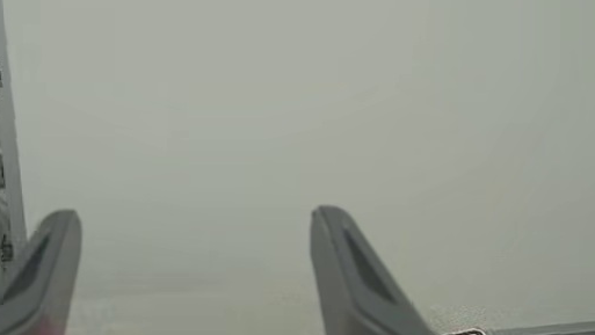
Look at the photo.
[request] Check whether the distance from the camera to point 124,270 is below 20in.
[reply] no
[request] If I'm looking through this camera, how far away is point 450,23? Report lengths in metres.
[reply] 0.723m
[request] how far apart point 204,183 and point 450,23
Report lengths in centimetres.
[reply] 34.9cm
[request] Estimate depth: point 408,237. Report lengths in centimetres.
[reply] 81.6cm
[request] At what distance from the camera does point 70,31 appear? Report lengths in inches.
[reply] 23.5in
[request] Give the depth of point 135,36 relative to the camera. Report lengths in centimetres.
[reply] 61.9cm
